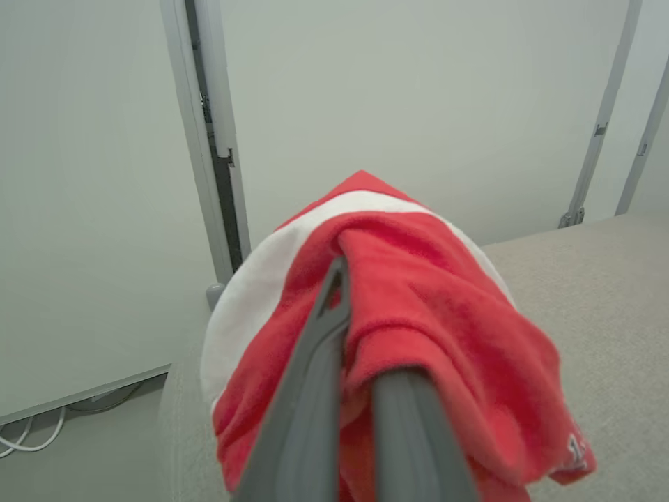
Operator: Please report the distance between the lens and the spot at pixel (88, 149).
Options: 50.6 cm | 23.7 cm
Robot: 50.6 cm
Operator: How far does the spot at pixel (607, 451) lie from the point of view of this shot?
Options: 12.9 cm | 23.5 cm
Robot: 23.5 cm
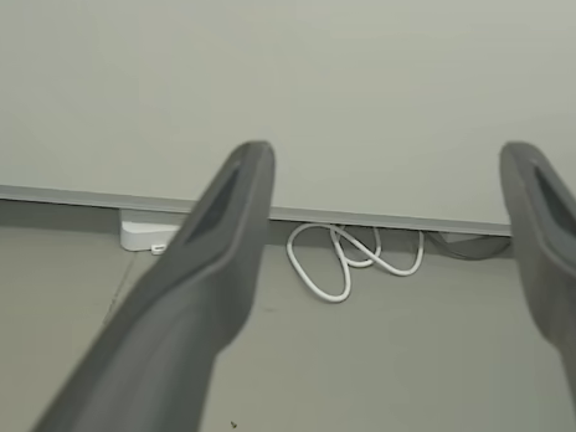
Operator: Please report the distance between the lens and the spot at pixel (226, 302).
Options: 15.2 cm | 44.2 cm | 25.9 cm | 8.9 cm
Robot: 8.9 cm
Operator: How far does the spot at pixel (229, 85) lie from the point of view of this shot?
Options: 73.2 cm | 44.5 cm
Robot: 73.2 cm
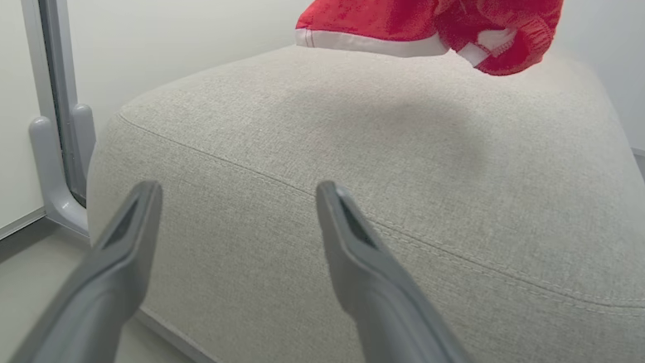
Operator: Please report the distance between the lens and the spot at pixel (78, 90).
Options: 97.6 cm | 62.1 cm
Robot: 62.1 cm
Operator: How far does the spot at pixel (588, 207) lie from the point of view of this shot?
Options: 22.8 cm | 32.7 cm
Robot: 32.7 cm
